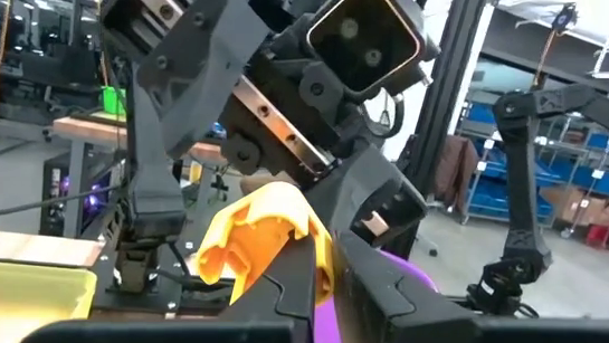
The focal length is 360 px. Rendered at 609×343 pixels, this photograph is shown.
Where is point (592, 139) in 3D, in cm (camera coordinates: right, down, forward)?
(359.0, -40.2, 460.7)

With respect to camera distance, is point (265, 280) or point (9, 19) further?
point (9, 19)

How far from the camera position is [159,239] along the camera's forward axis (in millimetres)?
458

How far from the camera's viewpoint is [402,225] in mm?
210

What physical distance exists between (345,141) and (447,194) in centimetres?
331.8

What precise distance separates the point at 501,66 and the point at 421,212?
16.996ft

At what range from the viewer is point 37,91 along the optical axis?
385.0 centimetres

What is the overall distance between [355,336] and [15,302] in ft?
1.607

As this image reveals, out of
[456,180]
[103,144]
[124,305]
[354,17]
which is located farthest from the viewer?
[456,180]

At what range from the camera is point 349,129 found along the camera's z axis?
19.9 cm

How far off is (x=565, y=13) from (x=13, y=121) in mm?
6420

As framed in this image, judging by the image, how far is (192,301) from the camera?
0.478 meters

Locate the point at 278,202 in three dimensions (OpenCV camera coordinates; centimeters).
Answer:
(-0.7, 0.9, 10.3)

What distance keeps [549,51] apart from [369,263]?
18.374ft

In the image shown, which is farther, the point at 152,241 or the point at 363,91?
the point at 152,241

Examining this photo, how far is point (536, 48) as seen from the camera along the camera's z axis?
4527mm

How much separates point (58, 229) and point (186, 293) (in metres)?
2.049

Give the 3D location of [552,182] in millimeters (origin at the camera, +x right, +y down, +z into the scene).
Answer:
(3235, 147, 4793)

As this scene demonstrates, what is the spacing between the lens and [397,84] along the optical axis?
0.195 metres

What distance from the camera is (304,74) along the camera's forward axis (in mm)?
187

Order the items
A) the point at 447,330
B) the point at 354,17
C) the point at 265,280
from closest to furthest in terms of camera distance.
1. the point at 447,330
2. the point at 265,280
3. the point at 354,17

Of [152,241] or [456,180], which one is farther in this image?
[456,180]

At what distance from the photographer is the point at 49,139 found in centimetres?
429.8
